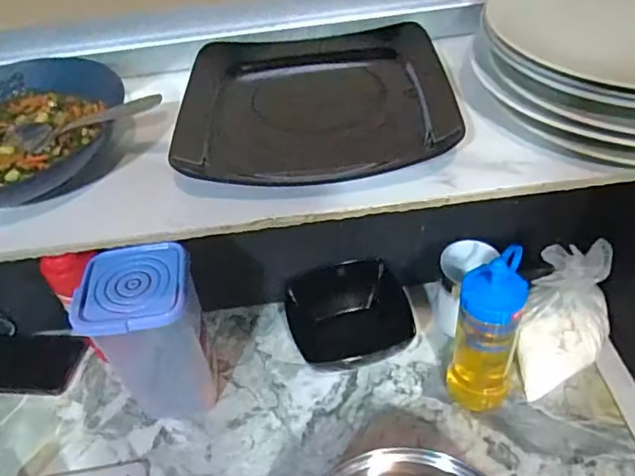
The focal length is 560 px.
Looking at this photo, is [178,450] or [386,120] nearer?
[386,120]

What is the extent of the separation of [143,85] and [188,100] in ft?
0.342

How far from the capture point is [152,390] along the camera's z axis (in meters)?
0.671

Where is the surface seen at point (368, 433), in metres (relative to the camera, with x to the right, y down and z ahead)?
(0.056, 0.215, 0.613)

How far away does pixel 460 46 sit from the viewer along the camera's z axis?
1.741 feet

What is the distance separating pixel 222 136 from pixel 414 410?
1.219 feet

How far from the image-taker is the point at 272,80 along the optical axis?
0.525 m

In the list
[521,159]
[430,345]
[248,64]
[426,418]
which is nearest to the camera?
[521,159]

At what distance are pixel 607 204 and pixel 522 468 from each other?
0.311 m

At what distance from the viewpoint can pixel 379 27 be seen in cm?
55.0

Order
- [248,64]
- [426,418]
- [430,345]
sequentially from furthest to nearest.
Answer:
[430,345] > [426,418] > [248,64]

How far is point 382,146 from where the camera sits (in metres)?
0.439

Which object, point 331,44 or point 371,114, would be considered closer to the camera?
point 371,114

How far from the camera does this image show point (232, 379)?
2.231 ft

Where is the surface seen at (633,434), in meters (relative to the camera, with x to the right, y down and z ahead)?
(0.332, 0.207, 0.587)

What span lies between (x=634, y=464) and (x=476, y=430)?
154 mm

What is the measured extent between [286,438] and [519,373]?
27.3 centimetres

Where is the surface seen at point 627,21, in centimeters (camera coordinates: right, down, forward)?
(33.0, -23.1, 59.5)

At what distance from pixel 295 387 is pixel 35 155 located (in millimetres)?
383

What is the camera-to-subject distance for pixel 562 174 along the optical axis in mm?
405

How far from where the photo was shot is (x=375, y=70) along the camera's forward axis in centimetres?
51.7

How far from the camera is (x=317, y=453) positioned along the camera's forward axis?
1.982 ft

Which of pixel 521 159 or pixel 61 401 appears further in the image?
pixel 61 401
